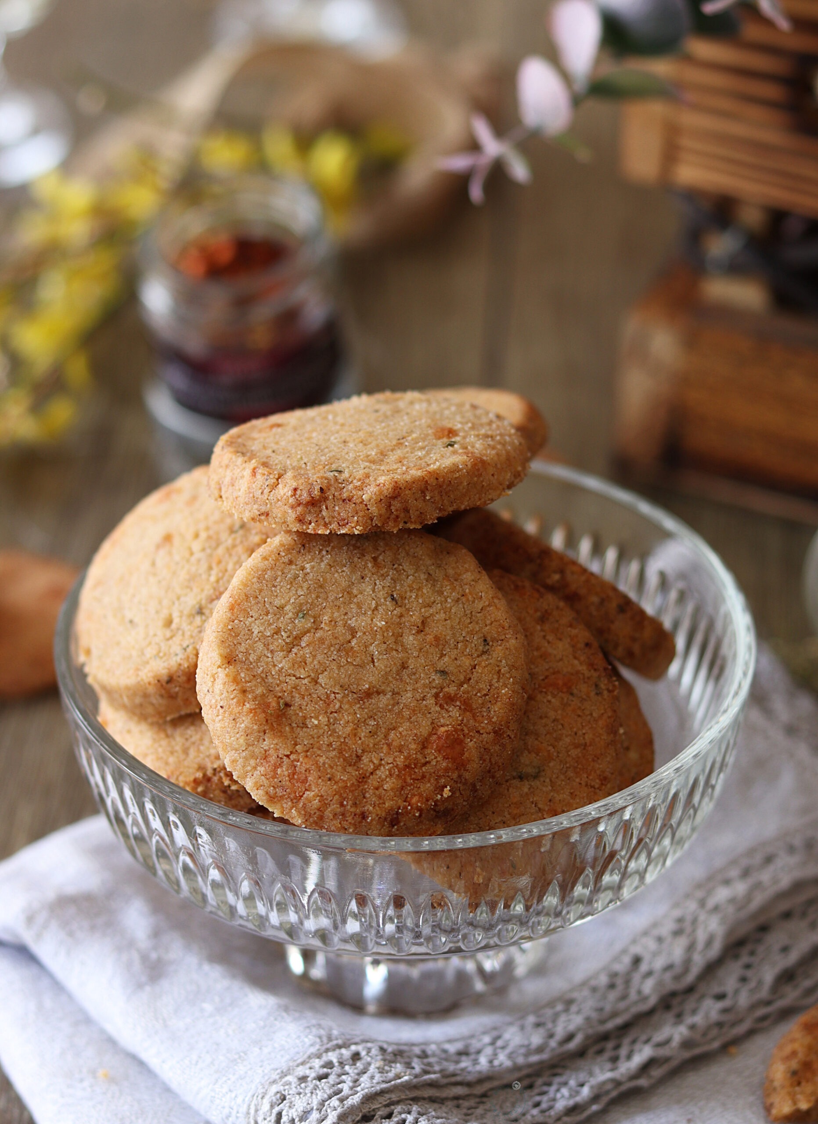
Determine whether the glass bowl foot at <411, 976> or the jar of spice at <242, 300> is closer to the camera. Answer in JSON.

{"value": "glass bowl foot"}

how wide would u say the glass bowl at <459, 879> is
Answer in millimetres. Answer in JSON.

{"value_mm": 115}

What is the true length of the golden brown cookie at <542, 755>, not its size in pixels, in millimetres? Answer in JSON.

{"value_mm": 55}

